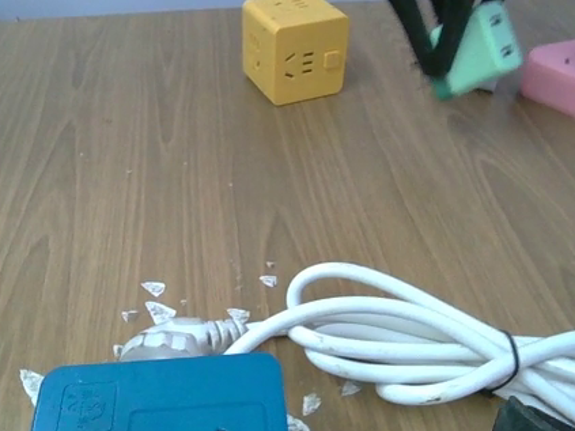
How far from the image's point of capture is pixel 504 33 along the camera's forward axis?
0.31 m

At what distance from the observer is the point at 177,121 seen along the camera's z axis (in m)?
0.39

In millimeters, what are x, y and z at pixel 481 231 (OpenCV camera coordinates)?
(109, 10, 309)

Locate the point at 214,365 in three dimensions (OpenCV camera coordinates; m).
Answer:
(-0.018, 0.036, 0.127)

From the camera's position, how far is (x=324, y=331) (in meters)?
0.23

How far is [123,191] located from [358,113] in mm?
182

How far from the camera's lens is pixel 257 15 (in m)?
0.39

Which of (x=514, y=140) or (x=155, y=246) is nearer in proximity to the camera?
(x=155, y=246)

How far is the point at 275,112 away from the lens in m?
0.40

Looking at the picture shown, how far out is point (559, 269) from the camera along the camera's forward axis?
11.36 inches

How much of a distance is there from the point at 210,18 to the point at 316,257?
342 millimetres

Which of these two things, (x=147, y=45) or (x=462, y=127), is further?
(x=147, y=45)

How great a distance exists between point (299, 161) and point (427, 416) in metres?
0.19

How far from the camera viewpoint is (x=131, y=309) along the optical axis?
0.832 feet

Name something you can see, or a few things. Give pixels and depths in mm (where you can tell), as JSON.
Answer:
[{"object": "yellow cube socket", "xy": [295, 49], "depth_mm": 384}, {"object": "white cable", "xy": [458, 337]}]

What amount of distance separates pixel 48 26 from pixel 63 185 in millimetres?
269

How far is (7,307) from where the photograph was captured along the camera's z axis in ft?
0.82

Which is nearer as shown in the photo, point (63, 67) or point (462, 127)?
point (462, 127)
